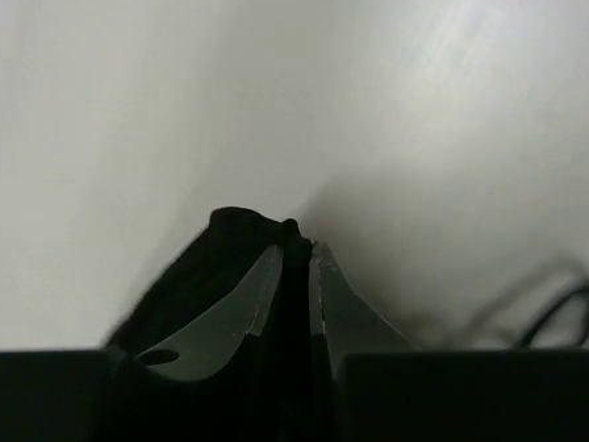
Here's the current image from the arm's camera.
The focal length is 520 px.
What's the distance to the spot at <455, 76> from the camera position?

0.218 m

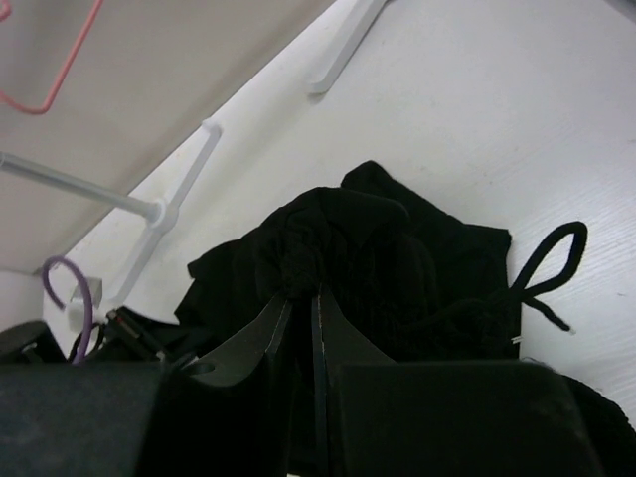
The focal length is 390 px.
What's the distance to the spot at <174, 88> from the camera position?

0.670 m

